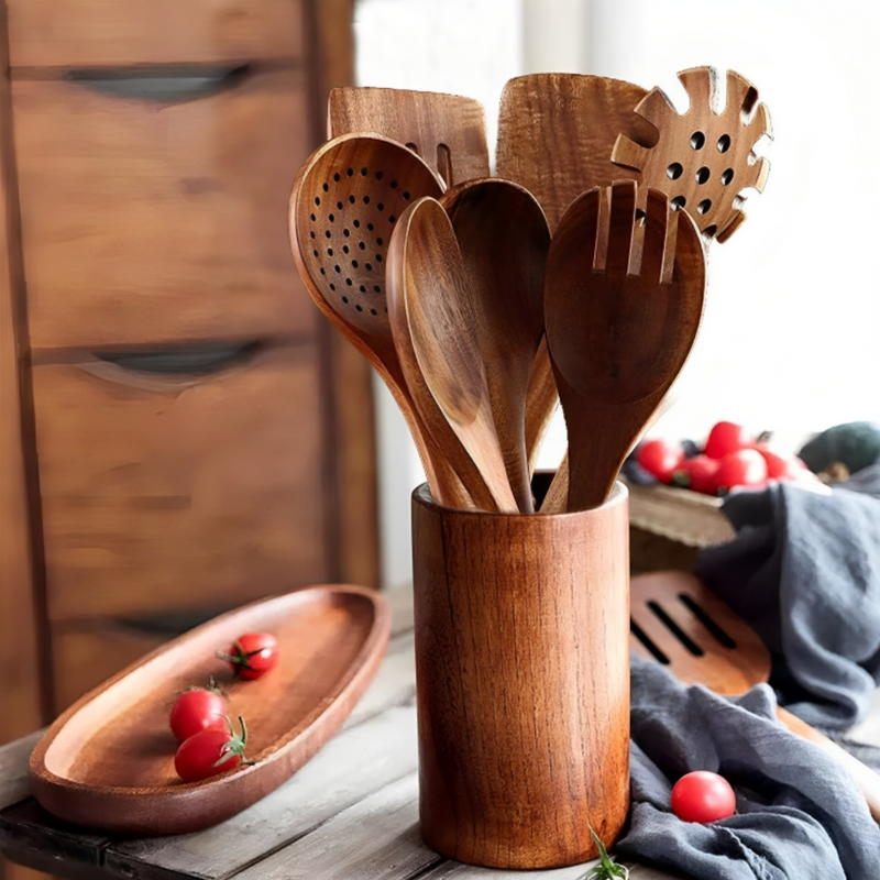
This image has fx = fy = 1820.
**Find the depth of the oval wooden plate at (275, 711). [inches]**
38.1 in.

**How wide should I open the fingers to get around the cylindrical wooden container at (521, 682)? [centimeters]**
9.2 cm.

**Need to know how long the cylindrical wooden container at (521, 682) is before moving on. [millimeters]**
155 mm.

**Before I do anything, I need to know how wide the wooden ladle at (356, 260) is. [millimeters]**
74 mm.

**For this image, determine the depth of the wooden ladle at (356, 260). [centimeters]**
82.9 cm.

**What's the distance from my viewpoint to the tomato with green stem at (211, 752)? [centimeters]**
86.6 cm.

